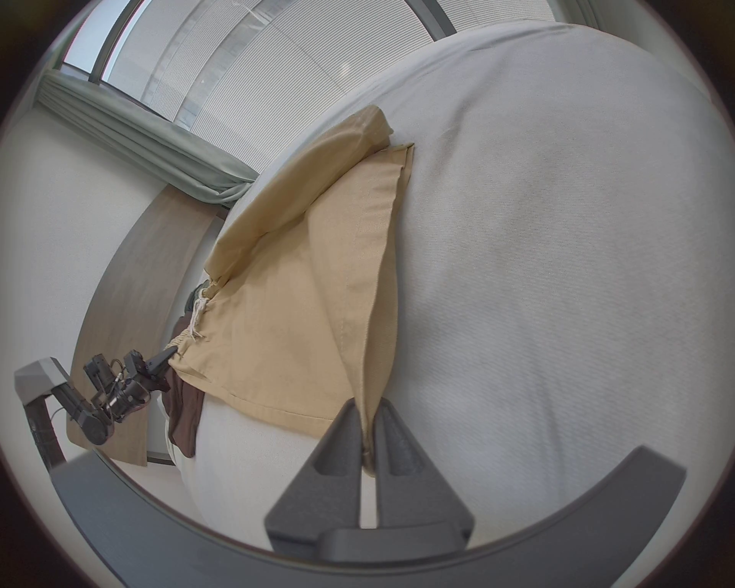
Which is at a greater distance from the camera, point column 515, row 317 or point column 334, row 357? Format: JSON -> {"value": "point column 334, row 357"}
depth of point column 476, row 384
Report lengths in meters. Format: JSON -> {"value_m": 0.069}
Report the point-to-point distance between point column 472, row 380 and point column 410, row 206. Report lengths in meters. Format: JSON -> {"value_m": 0.110}
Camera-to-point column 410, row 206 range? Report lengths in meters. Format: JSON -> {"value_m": 0.125}
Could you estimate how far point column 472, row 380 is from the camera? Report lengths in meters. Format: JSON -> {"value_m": 0.071}
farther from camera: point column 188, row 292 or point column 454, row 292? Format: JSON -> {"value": "point column 188, row 292"}
